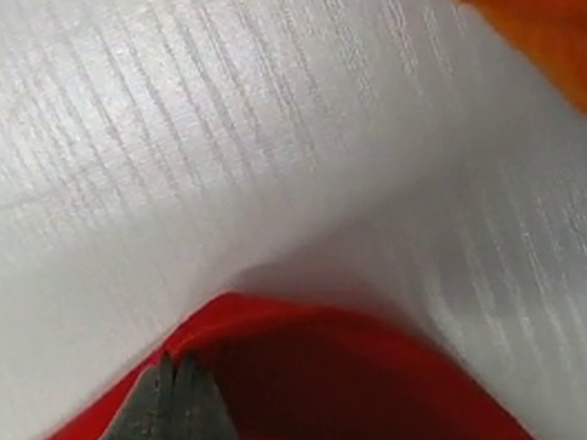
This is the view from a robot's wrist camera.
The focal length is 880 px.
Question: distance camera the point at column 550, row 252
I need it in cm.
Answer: 14.9 cm.

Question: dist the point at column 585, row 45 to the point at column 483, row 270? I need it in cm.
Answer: 8.3 cm.

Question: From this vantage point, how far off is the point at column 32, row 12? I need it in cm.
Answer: 15.4 cm.

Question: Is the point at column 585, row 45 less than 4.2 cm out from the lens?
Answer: No.

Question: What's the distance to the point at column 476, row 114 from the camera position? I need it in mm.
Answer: 144 mm.

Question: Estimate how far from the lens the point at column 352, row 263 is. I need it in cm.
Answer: 15.8 cm.

